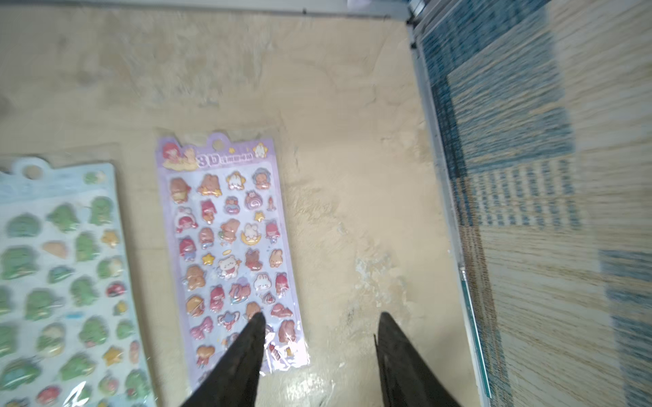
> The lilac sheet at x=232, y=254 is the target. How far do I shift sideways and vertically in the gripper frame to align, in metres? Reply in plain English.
In the gripper's own frame, pointing the fingers straight at the lilac sheet at x=232, y=254 calls for a shift of 0.078 metres to the left and 0.038 metres down.
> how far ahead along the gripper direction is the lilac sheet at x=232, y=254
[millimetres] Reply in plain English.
Projected onto the approach axis, the distance from the fingertips to the lilac sheet at x=232, y=254 comes to 95 millimetres.
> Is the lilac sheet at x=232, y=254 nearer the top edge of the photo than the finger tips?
Yes.
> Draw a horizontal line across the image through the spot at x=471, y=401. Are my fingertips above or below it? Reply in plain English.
In the image, the fingertips are above the spot at x=471, y=401.
